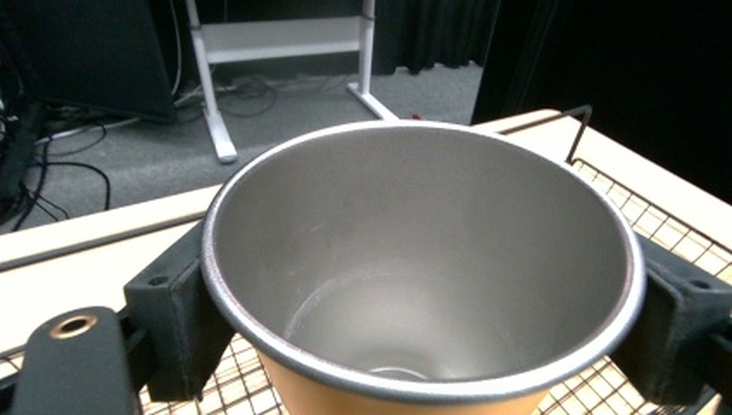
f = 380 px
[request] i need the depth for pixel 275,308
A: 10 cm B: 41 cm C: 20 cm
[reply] A: 10 cm
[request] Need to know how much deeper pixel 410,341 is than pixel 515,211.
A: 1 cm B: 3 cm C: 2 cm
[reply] B: 3 cm
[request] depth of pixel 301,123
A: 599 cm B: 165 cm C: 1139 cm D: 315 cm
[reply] B: 165 cm
